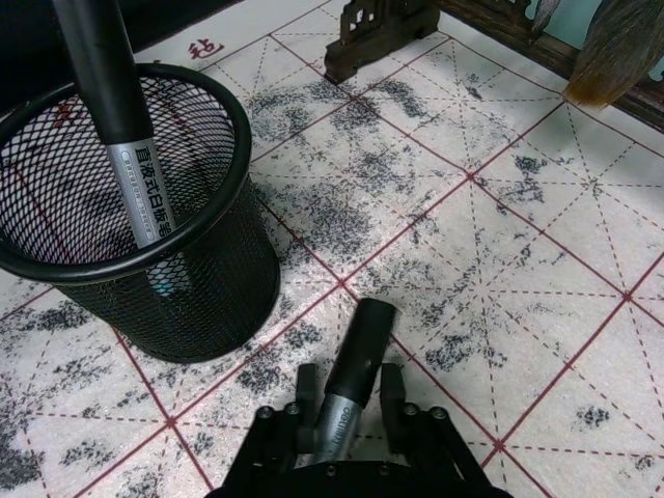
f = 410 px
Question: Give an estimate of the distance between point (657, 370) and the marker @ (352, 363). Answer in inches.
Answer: Approximately 5.4 inches

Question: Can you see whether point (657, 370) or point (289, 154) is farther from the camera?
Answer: Point (289, 154)

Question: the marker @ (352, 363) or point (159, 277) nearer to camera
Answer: Point (159, 277)

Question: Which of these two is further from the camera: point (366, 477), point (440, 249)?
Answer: Point (440, 249)

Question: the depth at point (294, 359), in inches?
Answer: Approximately 7.4 inches

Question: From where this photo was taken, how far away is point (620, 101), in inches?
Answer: Approximately 7.5 inches

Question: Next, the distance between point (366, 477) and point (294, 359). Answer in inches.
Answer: Approximately 3.7 inches

